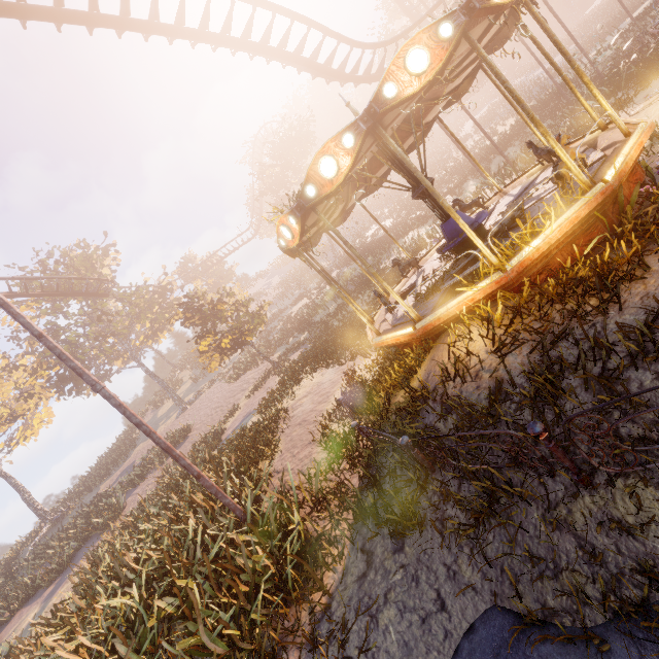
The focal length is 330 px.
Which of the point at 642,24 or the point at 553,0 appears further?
the point at 553,0

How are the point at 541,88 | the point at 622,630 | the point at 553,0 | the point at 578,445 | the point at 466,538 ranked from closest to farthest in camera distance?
the point at 622,630
the point at 578,445
the point at 466,538
the point at 541,88
the point at 553,0

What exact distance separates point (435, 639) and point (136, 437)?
142 feet

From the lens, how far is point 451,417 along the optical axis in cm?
486

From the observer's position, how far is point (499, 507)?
4.04 meters

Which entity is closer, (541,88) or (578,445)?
(578,445)

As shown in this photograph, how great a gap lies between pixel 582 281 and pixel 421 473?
12.6 feet

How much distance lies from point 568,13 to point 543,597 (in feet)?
308

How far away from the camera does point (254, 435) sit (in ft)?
36.3

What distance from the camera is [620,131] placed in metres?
6.34

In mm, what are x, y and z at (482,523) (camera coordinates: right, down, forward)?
(1912, 2428, 4121)

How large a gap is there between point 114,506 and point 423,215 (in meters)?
30.7

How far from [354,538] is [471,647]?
2177mm

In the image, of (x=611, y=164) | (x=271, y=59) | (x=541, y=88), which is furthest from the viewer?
(x=541, y=88)

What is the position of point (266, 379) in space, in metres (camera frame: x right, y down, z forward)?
(-4.40, 3.47, 22.91)

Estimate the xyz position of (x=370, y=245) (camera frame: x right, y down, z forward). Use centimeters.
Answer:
(425, -877, 3444)

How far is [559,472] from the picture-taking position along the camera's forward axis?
328 cm

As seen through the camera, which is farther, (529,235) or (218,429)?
(218,429)

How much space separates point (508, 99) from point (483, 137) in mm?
32976

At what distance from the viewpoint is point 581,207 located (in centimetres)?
544

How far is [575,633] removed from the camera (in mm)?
3027

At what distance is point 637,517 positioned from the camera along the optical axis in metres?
3.06

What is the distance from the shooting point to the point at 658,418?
3.15m
